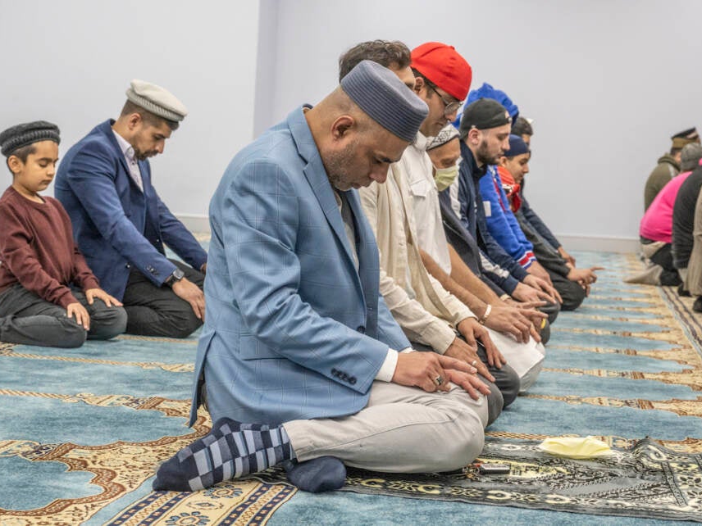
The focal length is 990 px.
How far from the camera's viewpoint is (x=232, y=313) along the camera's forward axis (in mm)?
2125

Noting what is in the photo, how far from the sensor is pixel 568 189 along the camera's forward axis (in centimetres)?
1139

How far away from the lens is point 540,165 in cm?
1142

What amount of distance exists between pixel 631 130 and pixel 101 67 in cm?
589

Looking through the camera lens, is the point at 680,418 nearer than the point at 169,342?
Yes

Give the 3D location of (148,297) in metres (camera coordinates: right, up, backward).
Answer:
(-0.88, -0.15, -4.34)

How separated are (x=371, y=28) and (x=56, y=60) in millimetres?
3618

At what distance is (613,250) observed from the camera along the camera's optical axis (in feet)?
37.4

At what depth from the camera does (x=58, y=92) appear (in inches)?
426

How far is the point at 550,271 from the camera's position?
6.12 m

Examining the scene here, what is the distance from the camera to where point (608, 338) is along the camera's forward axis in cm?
508

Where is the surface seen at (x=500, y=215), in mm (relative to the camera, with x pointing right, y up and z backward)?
(720, 231, -4770)

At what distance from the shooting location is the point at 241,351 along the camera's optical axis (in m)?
2.11

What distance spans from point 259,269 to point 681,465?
1.17 m

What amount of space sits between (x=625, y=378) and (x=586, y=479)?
1.77 meters

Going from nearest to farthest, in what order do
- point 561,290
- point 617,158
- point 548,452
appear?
1. point 548,452
2. point 561,290
3. point 617,158

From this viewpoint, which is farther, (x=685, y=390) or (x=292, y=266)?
(x=685, y=390)

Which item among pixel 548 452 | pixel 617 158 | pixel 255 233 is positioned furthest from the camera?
pixel 617 158

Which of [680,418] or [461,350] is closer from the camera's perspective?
[461,350]

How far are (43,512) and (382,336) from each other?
846mm

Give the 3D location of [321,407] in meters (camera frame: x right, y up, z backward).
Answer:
(-0.06, -0.31, -2.10)

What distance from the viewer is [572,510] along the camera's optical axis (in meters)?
2.00

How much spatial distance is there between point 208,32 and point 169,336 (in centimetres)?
695
